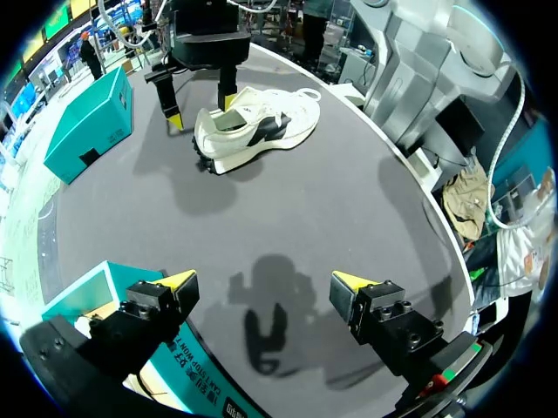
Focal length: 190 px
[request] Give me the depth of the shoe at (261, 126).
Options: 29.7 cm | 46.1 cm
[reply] 29.7 cm
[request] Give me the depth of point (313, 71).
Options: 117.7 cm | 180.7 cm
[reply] 180.7 cm
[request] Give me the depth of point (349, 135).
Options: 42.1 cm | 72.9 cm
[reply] 42.1 cm
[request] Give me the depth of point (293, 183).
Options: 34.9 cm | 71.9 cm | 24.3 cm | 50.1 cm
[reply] 34.9 cm
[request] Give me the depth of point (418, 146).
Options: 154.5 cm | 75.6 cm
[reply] 75.6 cm
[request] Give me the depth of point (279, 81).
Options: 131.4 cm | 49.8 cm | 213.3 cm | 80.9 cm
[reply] 49.8 cm
